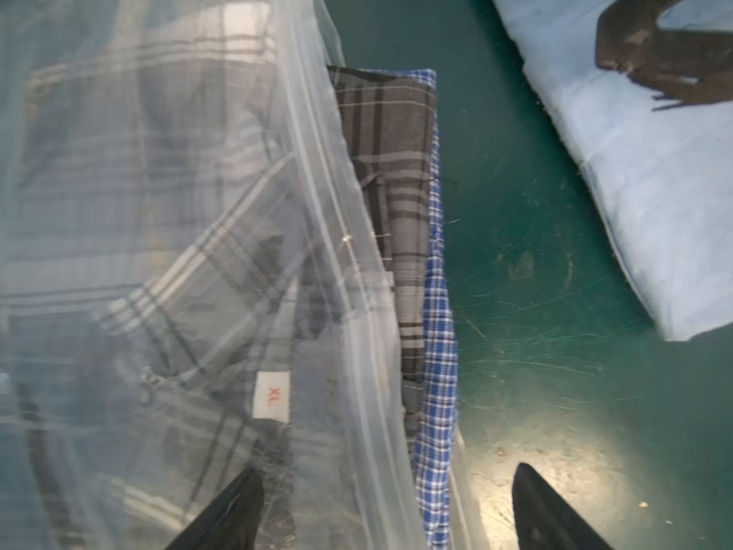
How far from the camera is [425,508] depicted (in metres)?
0.14

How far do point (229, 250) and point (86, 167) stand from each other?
0.280ft

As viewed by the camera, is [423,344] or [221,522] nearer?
[221,522]

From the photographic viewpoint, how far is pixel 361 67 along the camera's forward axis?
184 millimetres

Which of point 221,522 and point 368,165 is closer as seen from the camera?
point 221,522

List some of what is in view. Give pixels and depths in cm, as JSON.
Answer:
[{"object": "folded grey plaid shirt", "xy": [393, 156], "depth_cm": 14.2}, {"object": "blue-and-white checked shirt", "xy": [440, 332], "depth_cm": 14.6}, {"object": "white size tag", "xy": [271, 394], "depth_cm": 13.8}]

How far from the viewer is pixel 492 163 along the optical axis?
0.17 meters

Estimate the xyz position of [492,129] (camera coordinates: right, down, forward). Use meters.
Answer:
(0.071, -0.076, 0.169)

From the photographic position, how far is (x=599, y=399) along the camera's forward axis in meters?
0.15

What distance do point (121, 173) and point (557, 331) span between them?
0.23 meters

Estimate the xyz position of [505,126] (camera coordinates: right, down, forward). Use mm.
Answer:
(79, -78, 168)

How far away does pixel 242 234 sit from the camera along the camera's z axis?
14.6cm

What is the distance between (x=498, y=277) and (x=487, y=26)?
13.6 cm

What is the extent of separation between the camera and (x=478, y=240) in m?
0.17

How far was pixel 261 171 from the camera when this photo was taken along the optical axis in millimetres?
146

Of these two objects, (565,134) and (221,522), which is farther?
(565,134)

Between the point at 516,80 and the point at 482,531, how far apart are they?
0.23 m

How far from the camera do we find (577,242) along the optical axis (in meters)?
0.16
